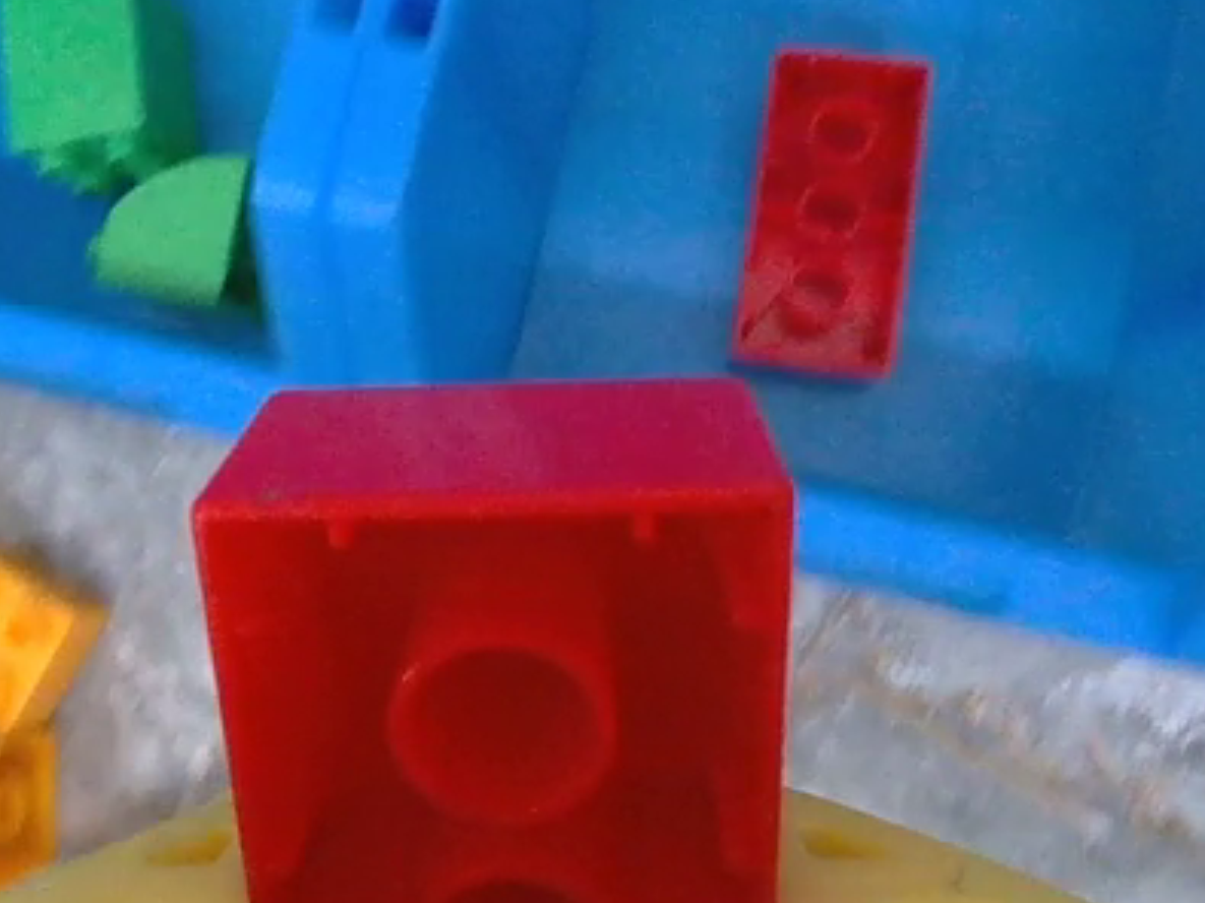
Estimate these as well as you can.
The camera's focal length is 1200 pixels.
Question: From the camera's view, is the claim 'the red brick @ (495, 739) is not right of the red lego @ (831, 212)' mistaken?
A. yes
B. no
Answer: B

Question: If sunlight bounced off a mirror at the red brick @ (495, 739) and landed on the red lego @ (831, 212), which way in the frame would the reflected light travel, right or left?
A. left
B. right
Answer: B

